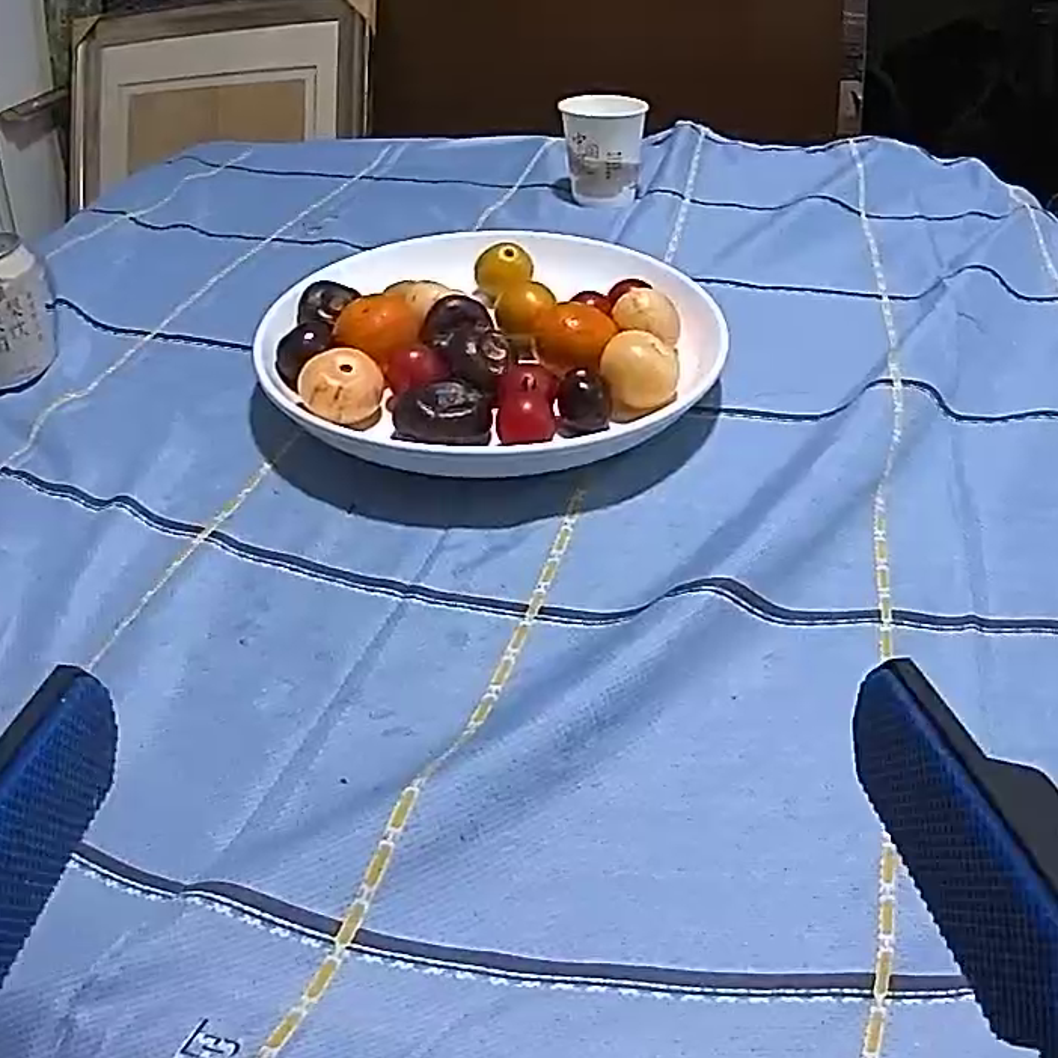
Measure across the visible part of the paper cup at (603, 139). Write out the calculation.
Physical size ~ 9.3 cm
Edges: (603, 94), (603, 204)
Size in the image = 204 - 94 = 110 px
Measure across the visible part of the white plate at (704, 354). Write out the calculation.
Physical size ~ 25.5 cm
Edges: (253, 354), (725, 354)
Size in the image = 725 - 253 = 472 px
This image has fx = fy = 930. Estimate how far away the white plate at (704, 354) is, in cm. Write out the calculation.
Depth = focal length * physical size / size in the image = 930 * 25.5 / 472 = 50.2 cm
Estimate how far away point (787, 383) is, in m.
0.507
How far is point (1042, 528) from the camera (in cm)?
38.2
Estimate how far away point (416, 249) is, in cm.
60.3
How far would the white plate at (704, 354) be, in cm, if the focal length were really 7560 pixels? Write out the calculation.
Depth = focal length * physical size / size in the image = 7560 * 25.5 / 472 = 408.4 cm
